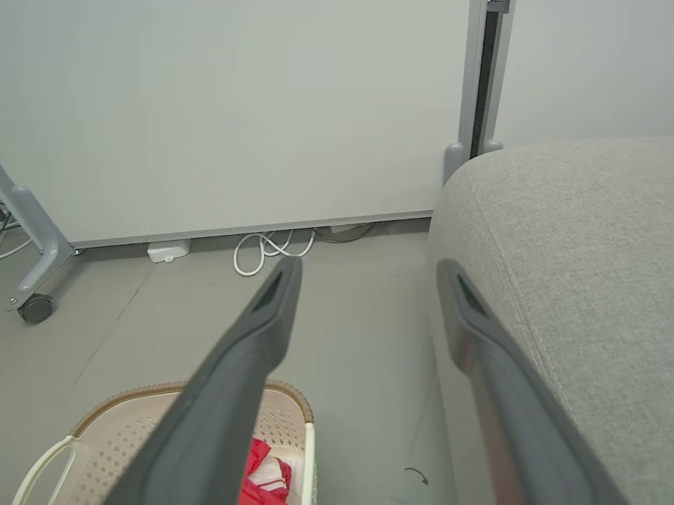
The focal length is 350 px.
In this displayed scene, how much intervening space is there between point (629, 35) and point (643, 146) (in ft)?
1.153

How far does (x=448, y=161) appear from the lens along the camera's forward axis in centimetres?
70.6

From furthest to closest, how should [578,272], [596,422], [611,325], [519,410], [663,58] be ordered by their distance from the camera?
1. [663,58]
2. [578,272]
3. [611,325]
4. [596,422]
5. [519,410]

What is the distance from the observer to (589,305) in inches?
8.39

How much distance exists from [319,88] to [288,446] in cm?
59.1

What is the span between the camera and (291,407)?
42.7cm

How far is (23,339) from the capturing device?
76.8 centimetres

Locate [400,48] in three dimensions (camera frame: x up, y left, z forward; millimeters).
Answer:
(354, -108, 578)

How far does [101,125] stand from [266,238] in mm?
404

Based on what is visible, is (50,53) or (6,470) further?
(50,53)

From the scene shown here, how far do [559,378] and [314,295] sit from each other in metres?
0.578

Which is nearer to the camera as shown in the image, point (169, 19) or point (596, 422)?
point (596, 422)

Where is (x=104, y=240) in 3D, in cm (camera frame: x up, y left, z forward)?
(3.0, 56.5, 88.2)

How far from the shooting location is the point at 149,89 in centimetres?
64.6

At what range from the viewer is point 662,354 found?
17.4cm

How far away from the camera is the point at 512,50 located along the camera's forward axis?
0.566 m

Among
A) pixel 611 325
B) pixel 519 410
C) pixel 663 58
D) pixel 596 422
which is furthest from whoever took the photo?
pixel 663 58

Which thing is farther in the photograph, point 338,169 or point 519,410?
point 338,169

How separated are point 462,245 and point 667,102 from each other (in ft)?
2.125

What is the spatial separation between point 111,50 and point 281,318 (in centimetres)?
73.4

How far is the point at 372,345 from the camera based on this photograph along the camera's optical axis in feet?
2.053

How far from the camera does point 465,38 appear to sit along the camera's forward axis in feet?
1.842

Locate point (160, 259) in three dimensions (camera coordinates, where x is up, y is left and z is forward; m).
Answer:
(-0.016, 0.444, 0.910)
